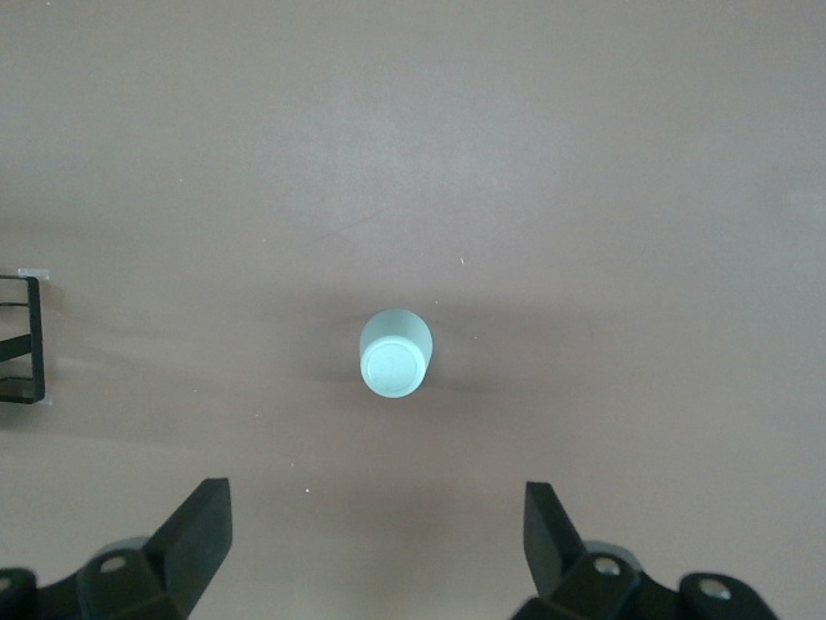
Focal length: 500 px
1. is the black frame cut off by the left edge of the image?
Yes, only part of the black frame shows at the left edge.
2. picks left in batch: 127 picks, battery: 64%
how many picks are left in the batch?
There are 127 picks left in the batch.
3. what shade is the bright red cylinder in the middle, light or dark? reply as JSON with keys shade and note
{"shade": "light", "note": "the cylinder is pale mint/aqua, not bright red"}
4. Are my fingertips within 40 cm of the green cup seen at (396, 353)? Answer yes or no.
yes
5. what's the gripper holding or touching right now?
Nothing, jaws are empty
